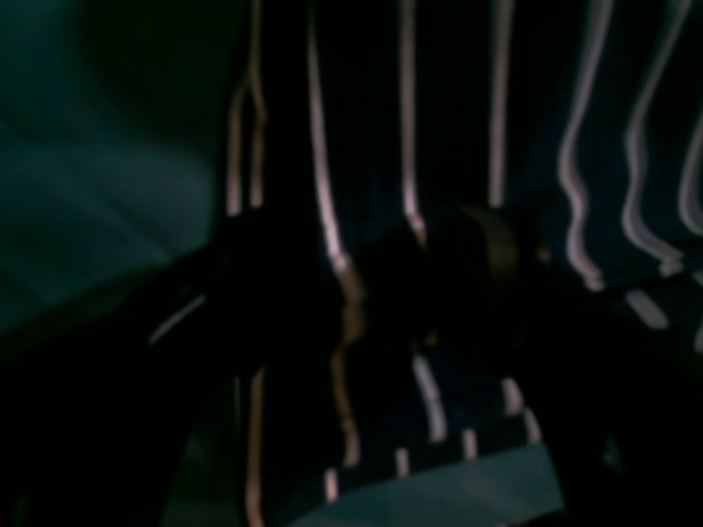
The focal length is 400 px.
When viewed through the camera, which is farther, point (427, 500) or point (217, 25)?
point (427, 500)

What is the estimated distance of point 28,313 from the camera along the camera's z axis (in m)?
0.128

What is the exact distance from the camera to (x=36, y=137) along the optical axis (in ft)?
0.413

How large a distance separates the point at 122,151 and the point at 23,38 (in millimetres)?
43

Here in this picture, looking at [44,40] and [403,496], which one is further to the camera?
[403,496]

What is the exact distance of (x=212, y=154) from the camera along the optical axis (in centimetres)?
13.3

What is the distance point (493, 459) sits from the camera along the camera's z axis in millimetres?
156

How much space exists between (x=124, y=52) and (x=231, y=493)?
150 mm

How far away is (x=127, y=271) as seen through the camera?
13.2cm

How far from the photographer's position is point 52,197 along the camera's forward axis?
0.127 m

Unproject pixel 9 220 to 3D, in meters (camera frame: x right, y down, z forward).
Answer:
(-0.104, -0.013, 0.126)

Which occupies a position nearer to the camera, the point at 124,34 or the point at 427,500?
the point at 124,34

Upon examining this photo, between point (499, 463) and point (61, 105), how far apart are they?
0.657 ft

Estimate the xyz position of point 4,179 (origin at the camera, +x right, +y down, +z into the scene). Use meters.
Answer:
(-0.105, -0.025, 0.125)

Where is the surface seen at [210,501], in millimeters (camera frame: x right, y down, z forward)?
(-49, 84, 141)

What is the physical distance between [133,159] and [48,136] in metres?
0.025

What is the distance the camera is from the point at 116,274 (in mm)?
131

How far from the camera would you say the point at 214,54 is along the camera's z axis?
131mm

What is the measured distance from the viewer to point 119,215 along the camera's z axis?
5.14 inches

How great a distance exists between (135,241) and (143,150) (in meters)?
0.029

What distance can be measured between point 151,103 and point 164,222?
0.038 meters
